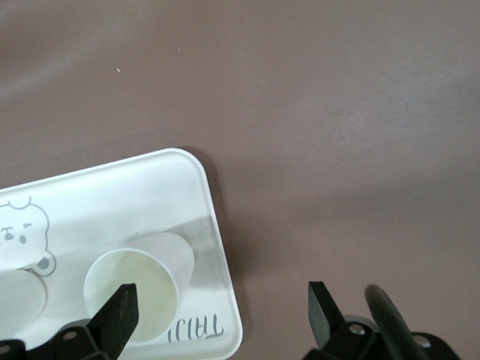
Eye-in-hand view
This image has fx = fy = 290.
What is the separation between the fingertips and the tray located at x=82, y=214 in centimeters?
21.1 cm
